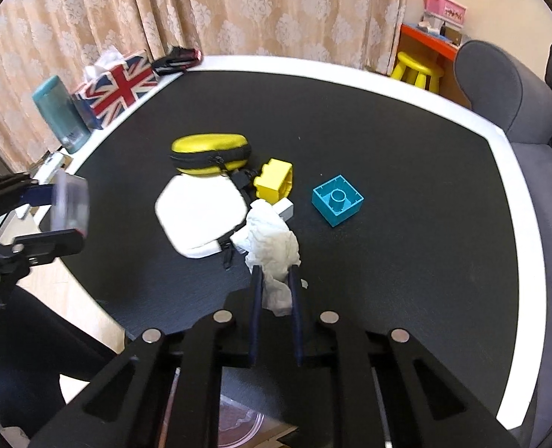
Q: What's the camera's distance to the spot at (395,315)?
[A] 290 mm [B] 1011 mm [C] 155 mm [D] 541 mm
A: C
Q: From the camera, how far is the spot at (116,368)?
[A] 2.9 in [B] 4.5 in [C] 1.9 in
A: C
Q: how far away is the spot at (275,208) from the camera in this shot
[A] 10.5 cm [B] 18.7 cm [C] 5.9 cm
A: B
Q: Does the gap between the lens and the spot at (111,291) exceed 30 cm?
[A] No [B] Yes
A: A
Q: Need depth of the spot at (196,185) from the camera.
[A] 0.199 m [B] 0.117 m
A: A
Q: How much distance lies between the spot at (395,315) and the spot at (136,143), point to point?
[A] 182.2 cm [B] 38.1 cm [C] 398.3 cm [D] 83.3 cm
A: B
